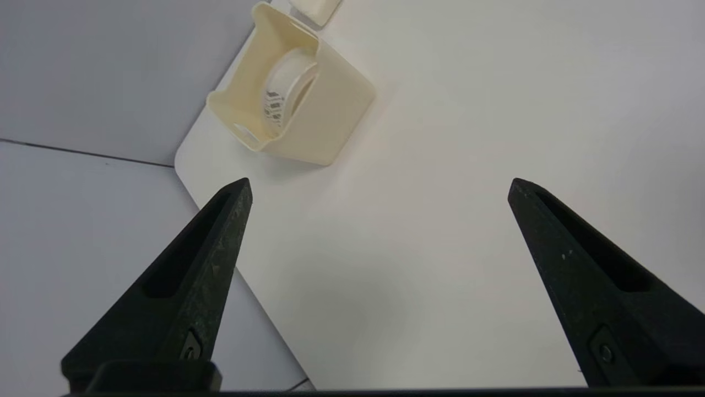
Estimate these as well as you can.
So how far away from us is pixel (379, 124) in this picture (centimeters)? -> 40.9 cm.
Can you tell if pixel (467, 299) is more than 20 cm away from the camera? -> Yes.
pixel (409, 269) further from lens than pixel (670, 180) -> Yes.
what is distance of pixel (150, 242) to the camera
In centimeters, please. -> 44.5 cm.
